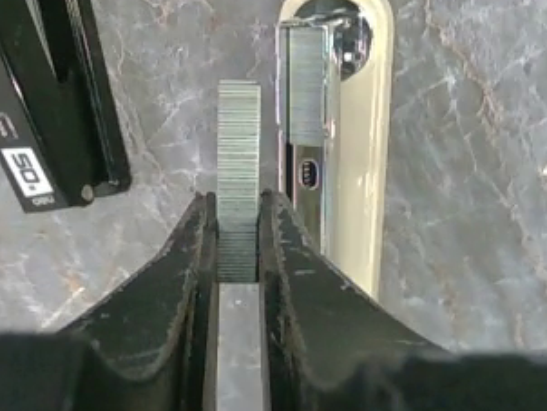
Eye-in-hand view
Q: Estimate how far point (109, 176) lies from point (169, 344) in the physical scene.
A: About 0.197 m apart.
Q: Would point (4, 44) be more than 0.1 m from the camera in this shot?
A: yes
Q: Determine the additional camera distance of point (109, 176) over point (546, 6).
A: Just about 0.063 m.
